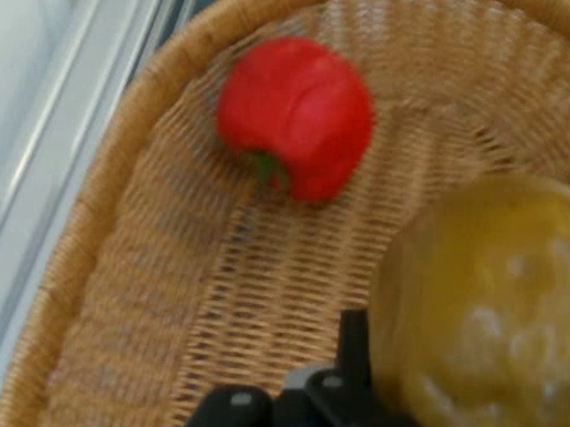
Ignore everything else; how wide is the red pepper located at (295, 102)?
Around 76 mm.
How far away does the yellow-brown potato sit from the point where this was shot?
Around 134 mm.
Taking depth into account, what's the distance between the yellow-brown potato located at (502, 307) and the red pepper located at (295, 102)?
Around 242 mm.
